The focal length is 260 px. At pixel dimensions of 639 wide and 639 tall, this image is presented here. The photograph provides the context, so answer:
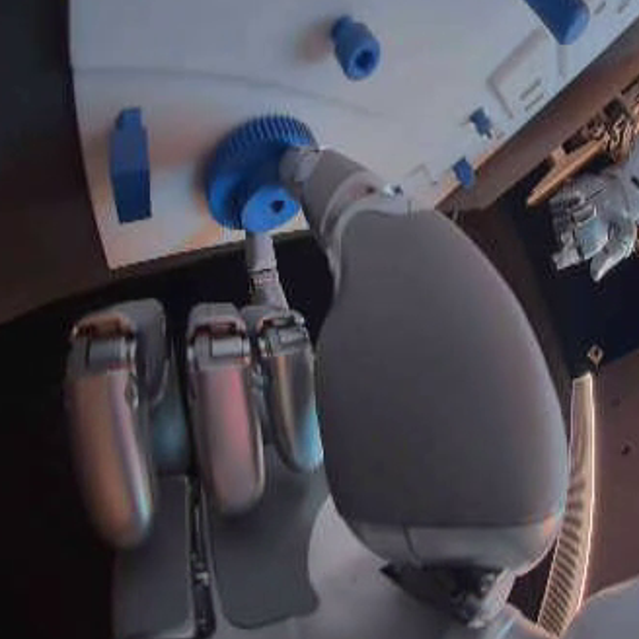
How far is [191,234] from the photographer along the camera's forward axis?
0.15m

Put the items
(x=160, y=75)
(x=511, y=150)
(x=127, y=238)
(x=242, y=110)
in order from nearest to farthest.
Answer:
(x=160, y=75) → (x=242, y=110) → (x=127, y=238) → (x=511, y=150)

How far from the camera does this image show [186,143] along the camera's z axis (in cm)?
9.0

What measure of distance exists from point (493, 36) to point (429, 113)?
60 millimetres

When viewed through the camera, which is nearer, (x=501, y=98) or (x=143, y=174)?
(x=143, y=174)

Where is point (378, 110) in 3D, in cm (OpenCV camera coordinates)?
(3.0, -8.6, 11.6)

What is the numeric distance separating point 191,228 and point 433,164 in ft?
0.72

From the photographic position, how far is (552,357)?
1530mm

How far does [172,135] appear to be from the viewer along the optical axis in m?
0.08

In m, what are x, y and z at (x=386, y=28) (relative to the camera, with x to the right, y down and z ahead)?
(0.023, -0.083, 0.068)

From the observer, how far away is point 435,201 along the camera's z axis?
332mm

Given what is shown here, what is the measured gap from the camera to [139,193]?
0.07 metres

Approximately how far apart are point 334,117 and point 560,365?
2.51 meters

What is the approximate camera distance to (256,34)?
0.06 m

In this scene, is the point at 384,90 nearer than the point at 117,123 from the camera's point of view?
No

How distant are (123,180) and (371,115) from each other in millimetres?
124

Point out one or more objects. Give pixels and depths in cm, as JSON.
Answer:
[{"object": "short blue stud", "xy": [355, 45], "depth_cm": 5.8}, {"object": "small blue upright block", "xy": [131, 162], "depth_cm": 6.1}]

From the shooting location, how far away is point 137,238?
0.12 m
